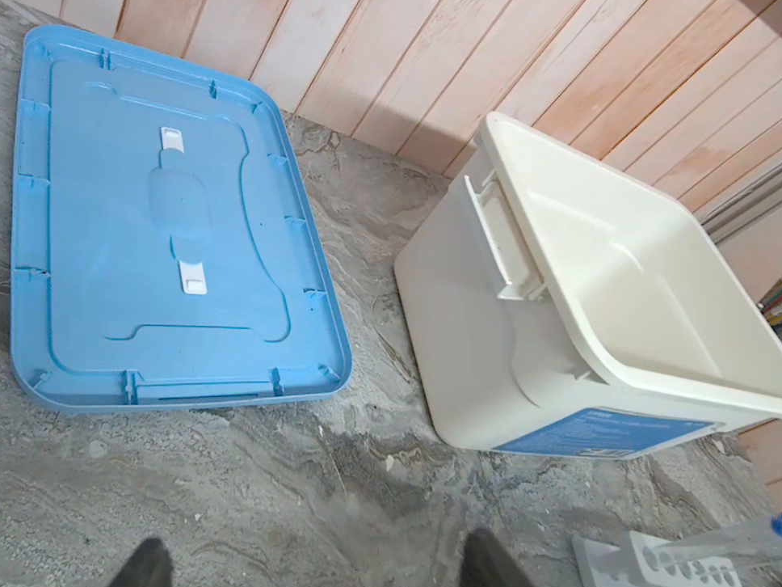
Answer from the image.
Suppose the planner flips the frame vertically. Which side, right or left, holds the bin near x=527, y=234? right
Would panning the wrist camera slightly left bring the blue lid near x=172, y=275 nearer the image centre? yes
